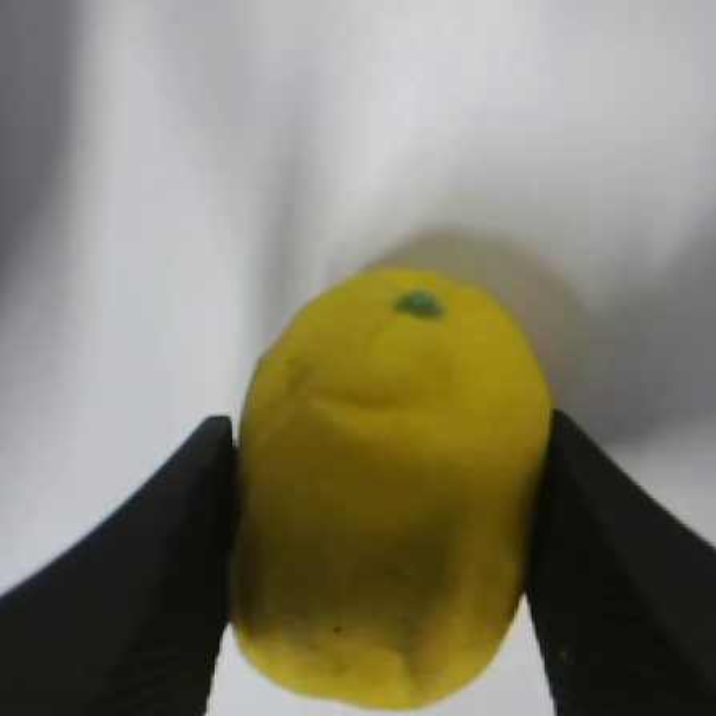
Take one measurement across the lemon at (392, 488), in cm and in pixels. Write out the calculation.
Real span ≈ 3.8 cm
Endpoints: (241, 462), (530, 513)
Apparent span = √((530 − 241)² + (513 − 462)²) = 293 px
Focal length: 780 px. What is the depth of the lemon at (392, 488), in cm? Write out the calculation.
Distance = focal length × real span ÷ apparent span = 780 × 3.8 ÷ 293 = 10.1 cm
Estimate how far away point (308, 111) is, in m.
0.125
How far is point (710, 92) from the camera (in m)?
0.103
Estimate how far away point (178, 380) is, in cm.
15.4
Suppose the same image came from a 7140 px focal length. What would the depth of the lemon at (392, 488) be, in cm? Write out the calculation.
Distance = focal length × real span ÷ apparent span = 7140 × 3.8 ÷ 293 = 92.6 cm
